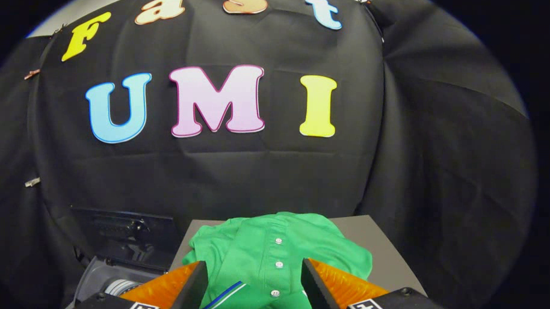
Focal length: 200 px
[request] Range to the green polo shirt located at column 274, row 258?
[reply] 20.7 cm
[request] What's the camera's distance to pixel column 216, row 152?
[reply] 74.9 cm
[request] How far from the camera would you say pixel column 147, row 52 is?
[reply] 57.3 cm
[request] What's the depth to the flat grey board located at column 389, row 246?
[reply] 26.8 cm
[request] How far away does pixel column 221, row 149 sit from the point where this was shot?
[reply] 75.2 cm
